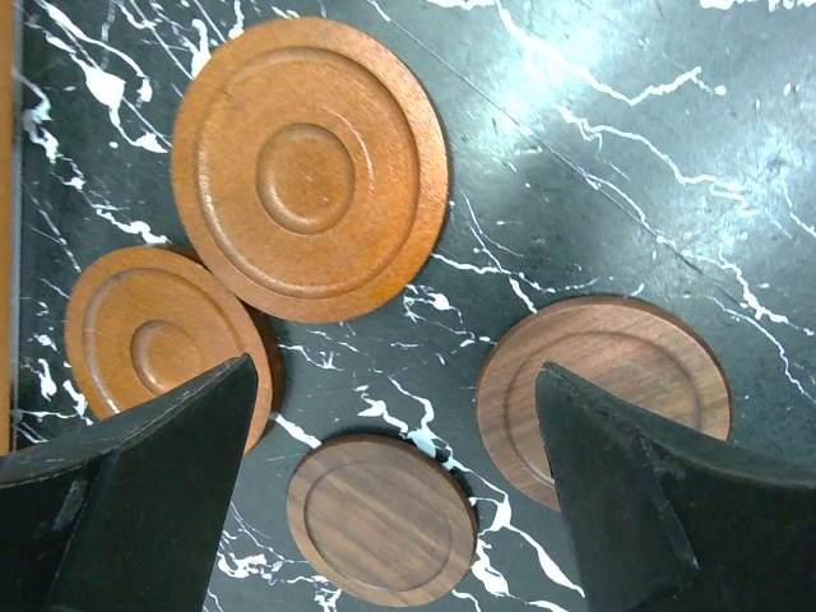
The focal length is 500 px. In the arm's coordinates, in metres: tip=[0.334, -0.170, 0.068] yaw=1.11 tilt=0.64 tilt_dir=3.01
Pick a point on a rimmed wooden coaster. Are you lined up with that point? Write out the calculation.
Rimmed wooden coaster: at (310, 160)
Going straight down, the gripper lands at: (426, 323)
Error right in the image ≈ -0.043 m
Error up in the image ≈ 0.062 m
Image right, in the arm's axes = (cos(yaw), sin(yaw)) = (cos(1.11), sin(1.11)) = (0.445, 0.896)
Image up, in the arm's axes = (-sin(yaw), cos(yaw)) = (-0.896, 0.445)
Move = error right × image right + error up × image up = -0.043 × (0.445, 0.896) + 0.062 × (-0.896, 0.445) = (-0.075, -0.011) m
Target = tip + move = (0.334, -0.170) + (-0.075, -0.011) = (0.259, -0.181) m
Distance to move = √((-0.075)² + (-0.011)²) = 0.076 m
Lined up (within 0.02 m)? 0.076 ≥ 0.02, so no
